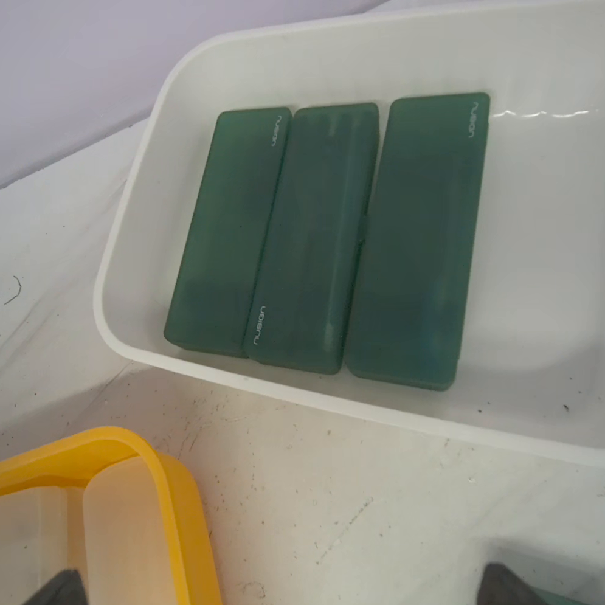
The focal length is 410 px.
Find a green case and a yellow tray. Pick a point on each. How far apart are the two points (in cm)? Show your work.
Green case: at (244, 158), depth ≈ 33.5 cm
Yellow tray: at (66, 462), depth ≈ 27.9 cm
Gap across the image ≈ 24.8 cm
Depth gap = 33.5 - 27.9 = 5.6 cm
Total distance = sqrt(gap across the image^2 + depth gap^2) = sqrt(24.8^2 + 5.6^2) = 25.4 cm
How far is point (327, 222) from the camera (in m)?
0.297
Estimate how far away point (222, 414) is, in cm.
31.8
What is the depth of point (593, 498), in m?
0.233
